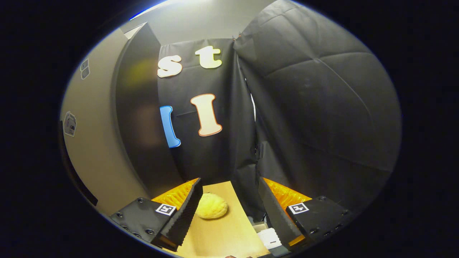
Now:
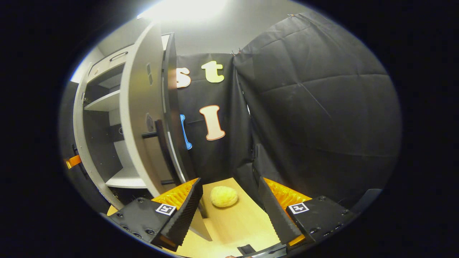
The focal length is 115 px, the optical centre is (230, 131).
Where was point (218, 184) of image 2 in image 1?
[211, 189]
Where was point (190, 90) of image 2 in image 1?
[181, 79]
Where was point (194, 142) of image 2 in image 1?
[183, 138]
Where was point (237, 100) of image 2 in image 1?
[238, 88]
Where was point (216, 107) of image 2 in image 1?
[211, 96]
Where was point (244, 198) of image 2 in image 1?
[234, 209]
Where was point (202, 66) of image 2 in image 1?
[196, 52]
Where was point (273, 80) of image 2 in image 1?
[278, 58]
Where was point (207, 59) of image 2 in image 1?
[202, 45]
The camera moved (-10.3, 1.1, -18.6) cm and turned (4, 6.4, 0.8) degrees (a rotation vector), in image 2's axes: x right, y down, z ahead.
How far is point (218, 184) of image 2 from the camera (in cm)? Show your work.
Match in image 1: (211, 189)
Lens distortion: too large to triangulate
Estimated depth ≈ 82.3 cm
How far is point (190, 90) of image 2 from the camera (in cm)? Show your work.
Match in image 1: (181, 79)
Lens distortion: too large to triangulate
Estimated depth ≈ 85.9 cm
